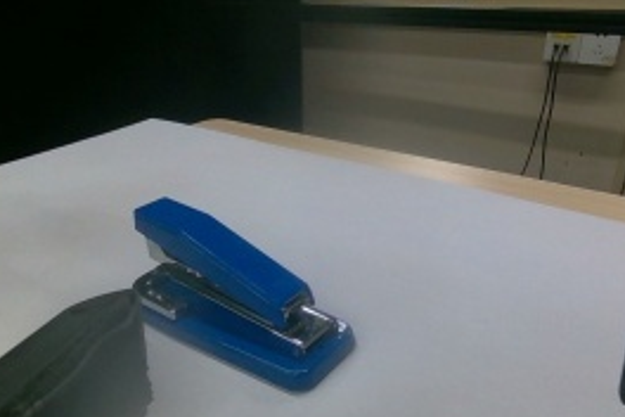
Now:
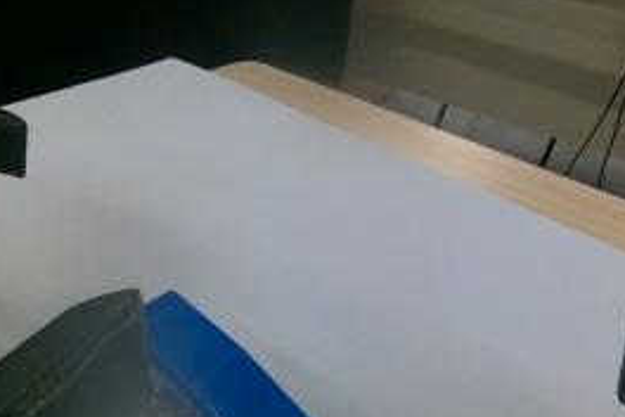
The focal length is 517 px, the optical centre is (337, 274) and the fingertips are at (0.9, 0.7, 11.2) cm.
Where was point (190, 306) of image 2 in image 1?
[177, 204]
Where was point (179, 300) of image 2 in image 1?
[170, 202]
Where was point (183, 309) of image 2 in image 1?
[172, 206]
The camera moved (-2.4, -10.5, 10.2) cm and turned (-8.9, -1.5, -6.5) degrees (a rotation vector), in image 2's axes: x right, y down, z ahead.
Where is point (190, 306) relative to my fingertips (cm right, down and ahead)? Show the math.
Same point in image 1: (177, 204)
Lens distortion: small
Without the rotation = (177, 204) rotated by (8.9, 1.5, 6.5) degrees = (200, 103)
Disparity in y = 103 - 306 = -203 px
Pixels from centre = 103 - 274 = -171 px
Depth = (focal length * move down - pixels from centre * move ahead) / disparity = (517 * (-10.5) - (-171) * 10.2) / (-203) = (-5428.5 - (-1744.2)) / (-203) = -3684.3 / (-203) = 18.1 cm
Right of the camera = (x - centre x) * depth / focal length = (190 - 337) * 18.1 / 517 = -5.1 cm
Down from the camera = (y - centre y) * depth / focal length = (306 - 274) * 18.1 / 517 = 1.1 cm
Offset = (right, down, depth) - fingertips = (-5.1, 1.1, 18.1) - (0.9, 0.7, 11.2) = (-6.0, 0.4, 6.9) cm
Between the fingers? no
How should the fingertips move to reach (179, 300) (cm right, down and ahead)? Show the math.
Same point in image 1: (170, 202)
Lens distortion: small
Without the rotation = (170, 202) rotated by (8.9, 1.5, 6.5) degrees = (193, 100)
Disparity in y = 100 - 300 = -200 px
Pixels from centre = 100 - 274 = -174 px
Depth = (focal length * move down - pixels from centre * move ahead) / disparity = (517 * (-10.5) - (-174) * 10.2) / (-200) = (-5428.5 - (-1774.8)) / (-200) = -3653.7 / (-200) = 18.3 cm
Right of the camera = (x - centre x) * depth / focal length = (179 - 337) * 18.3 / 517 = -5.6 cm
Down from the camera = (y - centre y) * depth / focal length = (300 - 274) * 18.3 / 517 = 0.9 cm
Offset = (right, down, depth) - fingertips = (-5.6, 0.9, 18.3) - (0.9, 0.7, 11.2) = (-6.5, 0.2, 7.1) cm
Between the fingers? no
